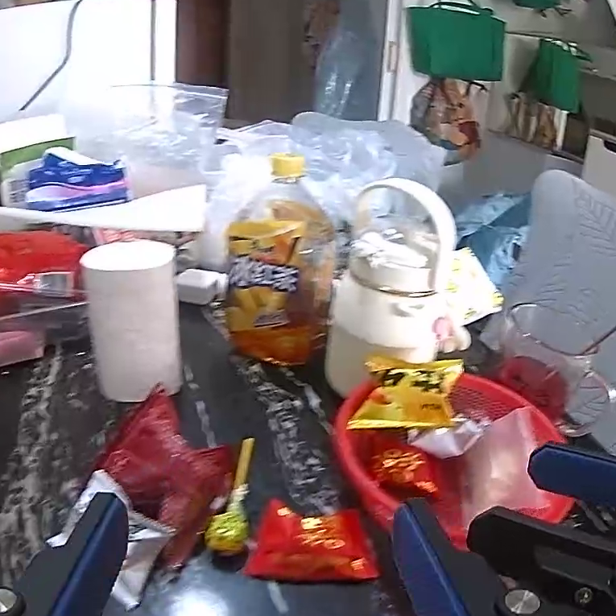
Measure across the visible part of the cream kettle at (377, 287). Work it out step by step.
Physical size ≈ 9.0 cm
Opposite edges: (336, 285), (446, 292)
Size in the image = √((446 − 336)² + (292 − 285)²) = 110 px
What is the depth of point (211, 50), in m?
3.273
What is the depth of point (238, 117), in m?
3.437
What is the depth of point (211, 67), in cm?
335.6
